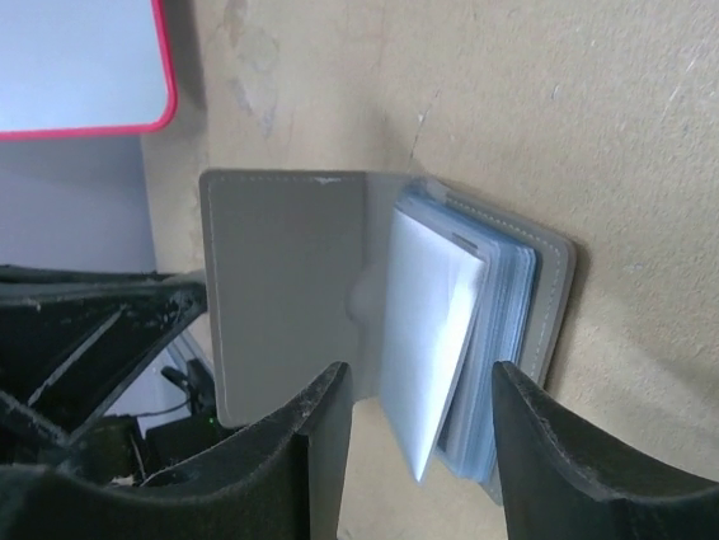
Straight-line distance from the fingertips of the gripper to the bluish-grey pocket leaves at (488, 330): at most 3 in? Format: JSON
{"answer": true}
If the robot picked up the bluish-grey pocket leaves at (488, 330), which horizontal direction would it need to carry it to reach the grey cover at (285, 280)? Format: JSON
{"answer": "left"}
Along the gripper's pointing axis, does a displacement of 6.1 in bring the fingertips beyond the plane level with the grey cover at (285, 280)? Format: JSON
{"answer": true}
